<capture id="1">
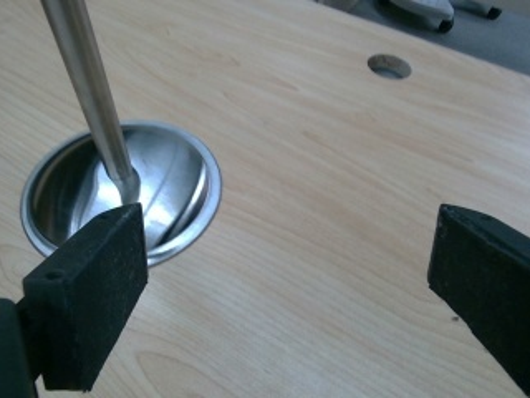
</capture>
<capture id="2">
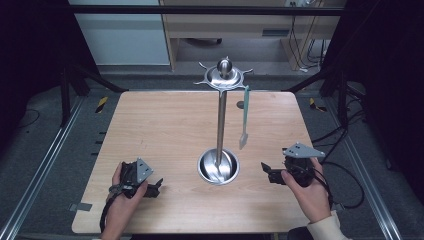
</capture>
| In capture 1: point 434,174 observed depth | 0.311 meters |
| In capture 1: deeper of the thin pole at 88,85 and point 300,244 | point 300,244 |
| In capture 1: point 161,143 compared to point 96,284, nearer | point 96,284 |
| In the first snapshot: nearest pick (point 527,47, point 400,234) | point 400,234 |
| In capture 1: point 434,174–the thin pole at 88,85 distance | 0.272 meters |
